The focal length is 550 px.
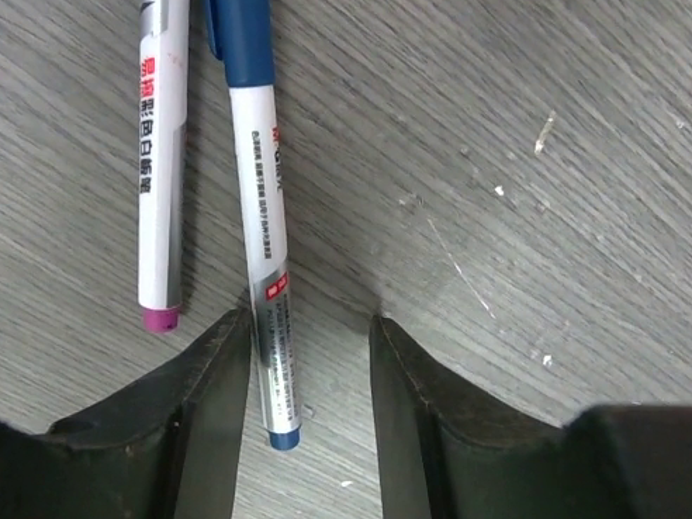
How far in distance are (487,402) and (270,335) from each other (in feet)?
0.221

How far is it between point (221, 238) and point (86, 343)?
4.9cm

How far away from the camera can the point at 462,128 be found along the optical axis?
0.451 feet

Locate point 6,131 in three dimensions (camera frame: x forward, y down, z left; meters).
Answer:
(0.124, -0.030, 0.080)

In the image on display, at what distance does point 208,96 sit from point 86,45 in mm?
29

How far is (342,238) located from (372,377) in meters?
0.036

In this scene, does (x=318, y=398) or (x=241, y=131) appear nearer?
(x=241, y=131)

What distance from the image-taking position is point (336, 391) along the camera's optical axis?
6.34 inches

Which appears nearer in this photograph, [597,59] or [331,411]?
[597,59]

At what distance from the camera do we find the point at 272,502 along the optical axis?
0.174m

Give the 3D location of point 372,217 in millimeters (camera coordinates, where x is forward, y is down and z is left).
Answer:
(143, -11, -7)

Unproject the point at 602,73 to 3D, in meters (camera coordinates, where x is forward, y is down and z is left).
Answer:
(0.137, -0.045, -0.062)

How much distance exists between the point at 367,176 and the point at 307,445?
8.4 centimetres

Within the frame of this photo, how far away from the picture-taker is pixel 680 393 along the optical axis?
0.579 ft

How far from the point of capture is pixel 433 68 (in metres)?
0.131

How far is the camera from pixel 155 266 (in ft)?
0.430

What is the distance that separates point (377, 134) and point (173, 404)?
8.2 centimetres

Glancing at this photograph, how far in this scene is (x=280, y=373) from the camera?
146mm

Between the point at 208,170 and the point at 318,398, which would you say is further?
the point at 318,398

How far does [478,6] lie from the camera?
5.02 inches

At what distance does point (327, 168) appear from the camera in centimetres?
13.7
